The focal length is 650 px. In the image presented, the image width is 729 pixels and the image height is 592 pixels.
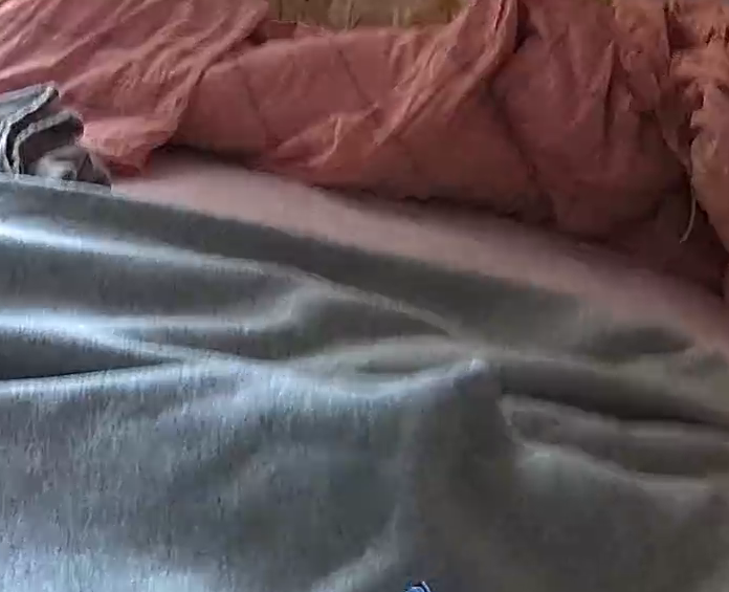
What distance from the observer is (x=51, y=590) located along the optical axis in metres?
0.15

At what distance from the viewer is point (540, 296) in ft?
1.38

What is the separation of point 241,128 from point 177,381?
20.71 inches

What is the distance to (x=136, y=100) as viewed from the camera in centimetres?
66.2

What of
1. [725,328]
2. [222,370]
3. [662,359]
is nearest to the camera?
[222,370]

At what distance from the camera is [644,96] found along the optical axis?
2.087 feet

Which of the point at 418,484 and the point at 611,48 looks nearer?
the point at 418,484

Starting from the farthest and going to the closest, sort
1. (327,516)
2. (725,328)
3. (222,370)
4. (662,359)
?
(725,328) → (662,359) → (222,370) → (327,516)

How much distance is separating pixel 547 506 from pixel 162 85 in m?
0.62

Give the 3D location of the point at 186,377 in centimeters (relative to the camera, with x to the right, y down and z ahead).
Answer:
(-5.9, 2.7, 20.8)

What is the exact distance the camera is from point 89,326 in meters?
0.27

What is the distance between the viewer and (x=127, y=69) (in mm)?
676

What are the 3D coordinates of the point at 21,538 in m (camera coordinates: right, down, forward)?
(-0.105, 0.075, 0.168)

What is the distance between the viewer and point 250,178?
2.163ft

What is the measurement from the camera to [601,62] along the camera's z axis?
2.042ft

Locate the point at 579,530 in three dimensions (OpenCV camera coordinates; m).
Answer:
(0.080, 0.077, 0.209)

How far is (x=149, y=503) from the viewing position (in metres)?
0.18

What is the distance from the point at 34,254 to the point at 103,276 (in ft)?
0.13

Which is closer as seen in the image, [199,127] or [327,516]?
[327,516]

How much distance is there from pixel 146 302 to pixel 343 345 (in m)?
0.11

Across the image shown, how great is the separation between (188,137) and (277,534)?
0.59 metres

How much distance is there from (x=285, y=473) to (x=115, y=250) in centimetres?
20.0

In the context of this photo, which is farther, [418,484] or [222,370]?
[222,370]
